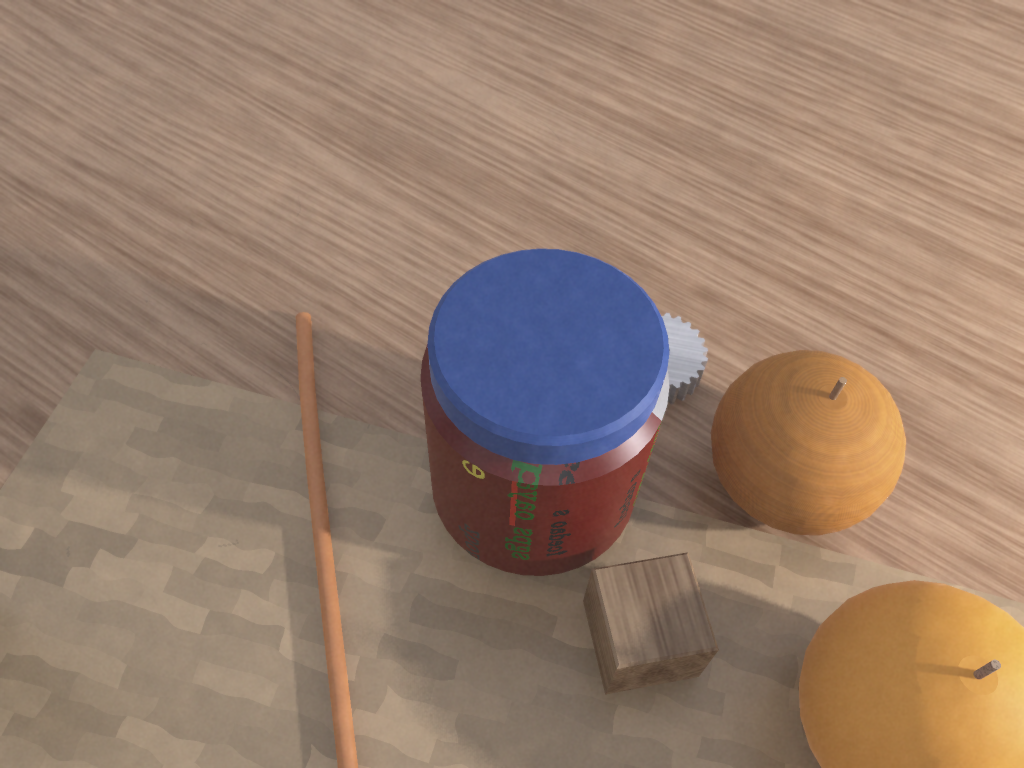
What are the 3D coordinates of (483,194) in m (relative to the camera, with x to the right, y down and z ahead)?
(-0.014, -0.090, 0.429)

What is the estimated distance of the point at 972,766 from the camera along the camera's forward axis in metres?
0.237

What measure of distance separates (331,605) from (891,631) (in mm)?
179

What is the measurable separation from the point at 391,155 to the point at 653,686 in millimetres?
275

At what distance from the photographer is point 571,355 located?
0.261m

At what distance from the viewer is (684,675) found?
0.990 feet

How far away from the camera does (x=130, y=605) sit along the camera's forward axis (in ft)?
1.039

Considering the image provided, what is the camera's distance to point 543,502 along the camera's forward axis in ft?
0.885

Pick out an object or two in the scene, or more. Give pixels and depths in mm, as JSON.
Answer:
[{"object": "jar", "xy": [542, 407], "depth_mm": 251}]

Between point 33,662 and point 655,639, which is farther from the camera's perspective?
point 33,662

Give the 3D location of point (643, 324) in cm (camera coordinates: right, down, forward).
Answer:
(3.9, -1.8, 26.8)

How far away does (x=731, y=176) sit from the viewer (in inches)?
17.33

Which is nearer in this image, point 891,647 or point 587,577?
point 891,647

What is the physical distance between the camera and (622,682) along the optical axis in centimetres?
29.4

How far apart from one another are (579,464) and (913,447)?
17.3 centimetres

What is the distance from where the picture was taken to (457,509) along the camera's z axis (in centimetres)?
30.0

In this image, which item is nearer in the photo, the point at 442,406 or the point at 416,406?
the point at 442,406

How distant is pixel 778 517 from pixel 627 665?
0.075 meters
